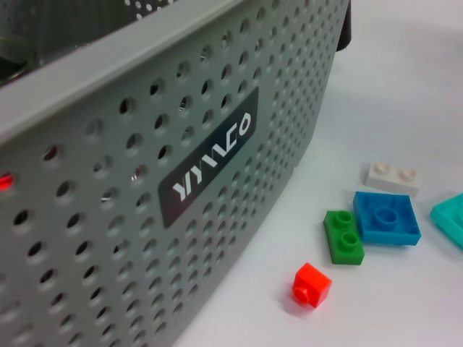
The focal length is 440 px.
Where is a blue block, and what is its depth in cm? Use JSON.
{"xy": [385, 216], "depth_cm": 26.0}
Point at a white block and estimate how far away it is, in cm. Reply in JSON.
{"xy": [386, 177], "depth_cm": 28.2}
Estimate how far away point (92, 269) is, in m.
0.117
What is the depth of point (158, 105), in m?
0.108
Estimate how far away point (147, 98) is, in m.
0.103
